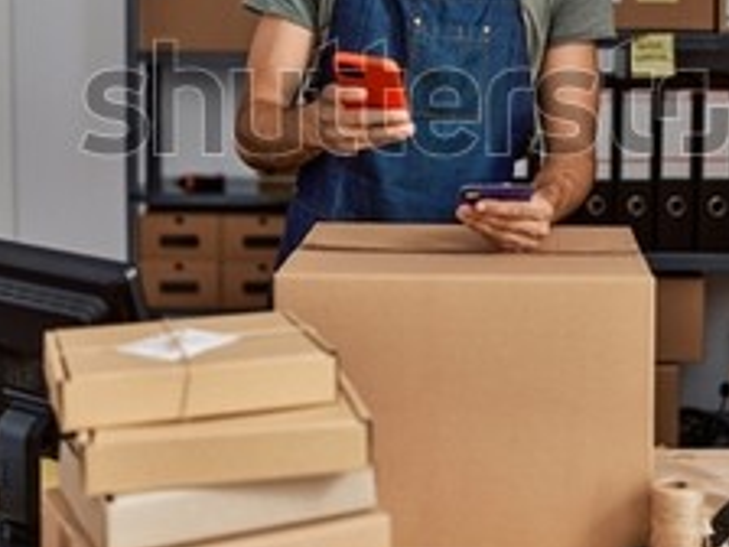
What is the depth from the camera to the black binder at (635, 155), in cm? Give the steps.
Edges: (645, 82), (642, 247)
Physical size parallel to the image plane ≈ 32.2 cm
Size in pixels = √((645 − 642)² + (247 − 82)²) = 165 px
Focal length ≈ 1410 px
Depth = focal length × physical size / size in pixels = 1410 × 32.2 / 165 = 275.2 cm
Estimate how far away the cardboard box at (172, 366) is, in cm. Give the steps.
Edges: (47, 383), (332, 353)
Physical size parallel to the image plane ≈ 18.4 cm
Size in pixels = √((332 − 47)² + (383 − 353)²) = 287 px
Depth = focal length × physical size / size in pixels = 1410 × 18.4 / 287 = 90.4 cm
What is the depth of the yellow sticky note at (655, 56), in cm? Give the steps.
Edges: (629, 56), (675, 56)
Physical size parallel to the image plane ≈ 8.9 cm
Size in pixels = 675 − 629 = 46 px
Depth = focal length × physical size / size in pixels = 1410 × 8.9 / 46 = 272.8 cm
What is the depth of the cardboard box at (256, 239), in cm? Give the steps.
Edges: (220, 234), (283, 234)
Physical size parallel to the image plane ≈ 15.2 cm
Size in pixels = 283 − 220 = 63 px
Depth = focal length × physical size / size in pixels = 1410 × 15.2 / 63 = 340.2 cm
